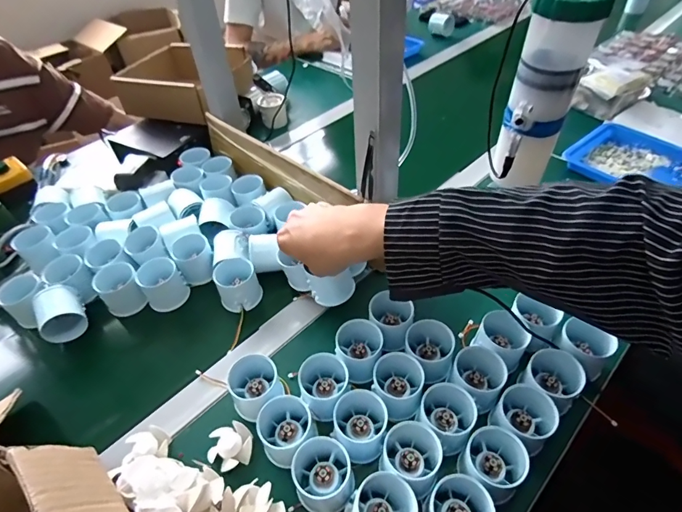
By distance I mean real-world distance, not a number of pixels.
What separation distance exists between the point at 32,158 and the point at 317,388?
3.565ft

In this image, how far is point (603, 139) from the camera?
76.4cm

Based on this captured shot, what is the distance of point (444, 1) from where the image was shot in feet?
4.878

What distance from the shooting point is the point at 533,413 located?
0.419 meters

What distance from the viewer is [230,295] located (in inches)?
20.80

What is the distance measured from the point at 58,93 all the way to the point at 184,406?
0.974m

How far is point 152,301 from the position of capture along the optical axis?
55.7 centimetres

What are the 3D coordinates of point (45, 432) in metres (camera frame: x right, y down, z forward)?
(-0.344, 0.205, 0.479)

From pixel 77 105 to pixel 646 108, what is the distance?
4.274 ft

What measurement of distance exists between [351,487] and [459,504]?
0.321 feet

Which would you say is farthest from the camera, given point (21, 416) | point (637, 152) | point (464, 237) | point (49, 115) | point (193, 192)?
point (49, 115)

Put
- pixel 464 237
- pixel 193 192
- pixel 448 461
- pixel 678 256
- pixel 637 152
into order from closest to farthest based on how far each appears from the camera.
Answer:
pixel 678 256, pixel 464 237, pixel 448 461, pixel 193 192, pixel 637 152

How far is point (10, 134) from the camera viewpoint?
1.013 metres

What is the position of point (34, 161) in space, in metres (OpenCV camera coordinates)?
(-0.812, -0.249, 1.089)

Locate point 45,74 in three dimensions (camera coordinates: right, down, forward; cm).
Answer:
(-71.9, -44.3, 100.2)

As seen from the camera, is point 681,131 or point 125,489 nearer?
point 125,489

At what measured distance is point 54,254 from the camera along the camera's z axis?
603 mm

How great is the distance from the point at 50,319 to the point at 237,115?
16.36 inches

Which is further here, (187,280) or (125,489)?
(187,280)

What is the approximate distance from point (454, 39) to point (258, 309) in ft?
3.457

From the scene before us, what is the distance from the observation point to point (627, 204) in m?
0.294

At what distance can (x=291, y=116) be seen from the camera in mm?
927

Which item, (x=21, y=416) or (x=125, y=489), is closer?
(x=125, y=489)
